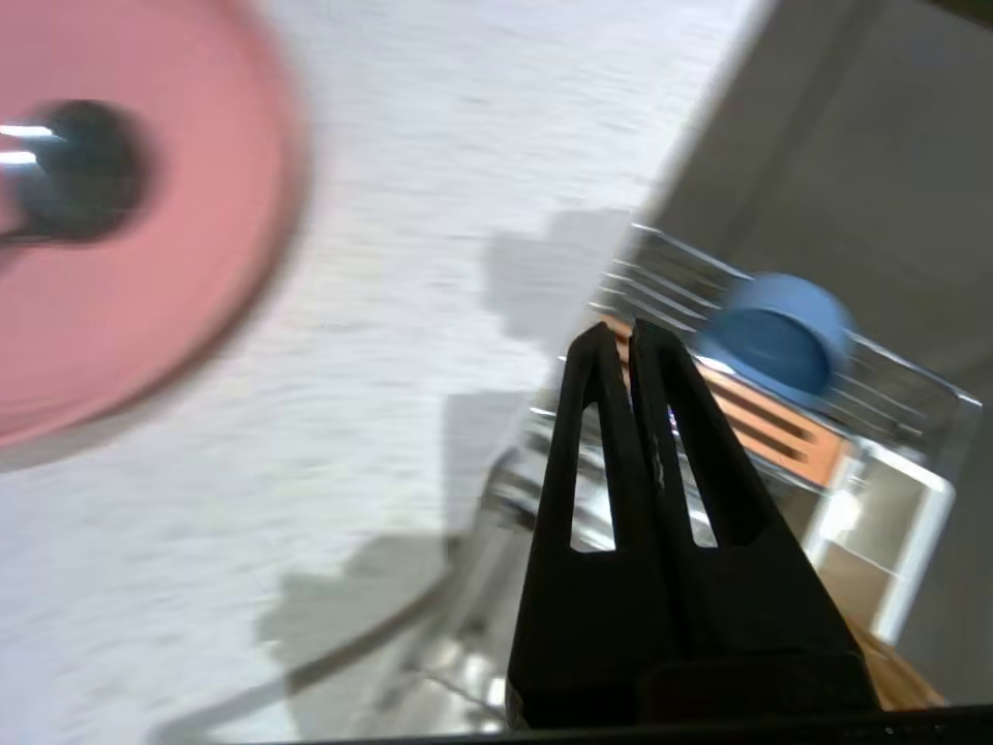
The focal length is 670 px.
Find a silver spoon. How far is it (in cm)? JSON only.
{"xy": [74, 171], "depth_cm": 23.3}
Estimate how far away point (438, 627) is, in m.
0.213
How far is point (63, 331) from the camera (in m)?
0.234
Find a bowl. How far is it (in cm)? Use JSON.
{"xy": [777, 341], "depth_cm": 51.3}
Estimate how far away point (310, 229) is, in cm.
25.1
